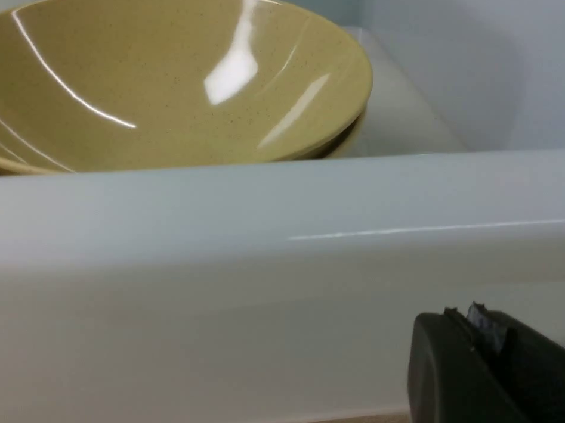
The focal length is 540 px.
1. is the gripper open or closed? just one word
closed
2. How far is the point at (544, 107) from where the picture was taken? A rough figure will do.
About 349 mm.
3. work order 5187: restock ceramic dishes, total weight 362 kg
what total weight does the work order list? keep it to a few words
362 kg
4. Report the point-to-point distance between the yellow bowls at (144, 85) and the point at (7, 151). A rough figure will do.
About 119 mm.
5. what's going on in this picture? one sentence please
a close-up of a glossy white surface with a rounded edge, with shiny yellowish bowls sitting behind it and a dark gripper part in the bottom right corner.
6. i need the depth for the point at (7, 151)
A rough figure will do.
About 277 mm.
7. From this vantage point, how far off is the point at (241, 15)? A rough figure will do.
About 381 mm.
